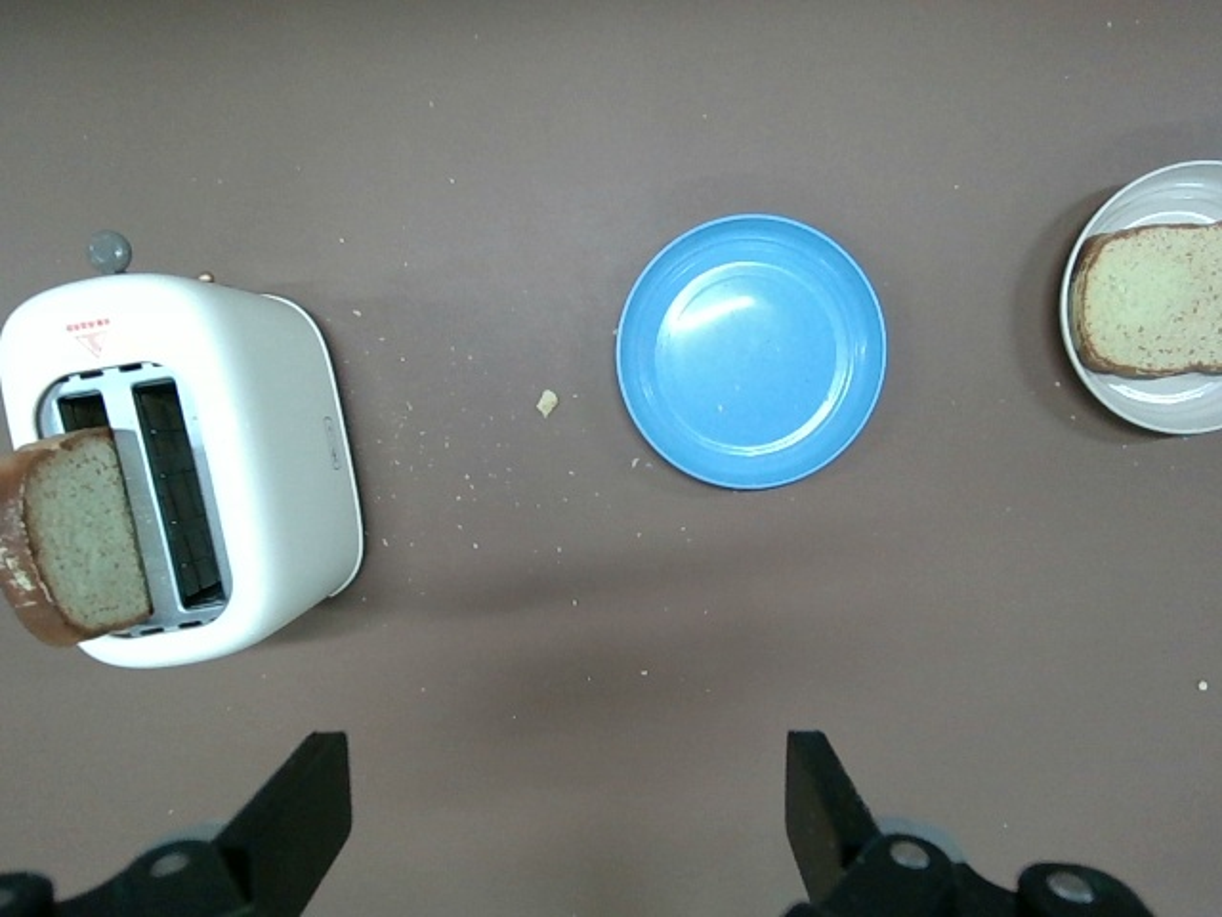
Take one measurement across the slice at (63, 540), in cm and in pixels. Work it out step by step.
Actual size ≈ 10.0 cm
Endpoints: (42, 440), (84, 637)
Size in pixels = √((84 − 42)² + (637 − 440)²) = 201 px
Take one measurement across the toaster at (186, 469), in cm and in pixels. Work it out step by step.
Actual size ≈ 21.3 cm
Endpoints: (143, 274), (227, 651)
Size in pixels = √((227 − 143)² + (651 − 274)²) = 386 px
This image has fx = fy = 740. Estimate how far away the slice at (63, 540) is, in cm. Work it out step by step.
Distance = focal length × actual size / size in pixels = 740 × 10.0 / 201 = 36.8 cm
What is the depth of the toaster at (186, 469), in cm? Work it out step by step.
Distance = focal length × actual size / size in pixels = 740 × 21.3 / 386 = 40.8 cm
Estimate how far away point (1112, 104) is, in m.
0.551
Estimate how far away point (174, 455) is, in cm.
42.0
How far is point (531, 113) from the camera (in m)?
0.544
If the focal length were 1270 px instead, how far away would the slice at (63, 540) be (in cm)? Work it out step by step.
Distance = focal length × actual size / size in pixels = 1270 × 10.0 / 201 = 63.2 cm
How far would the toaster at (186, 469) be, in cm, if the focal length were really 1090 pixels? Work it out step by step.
Distance = focal length × actual size / size in pixels = 1090 × 21.3 / 386 = 60.1 cm
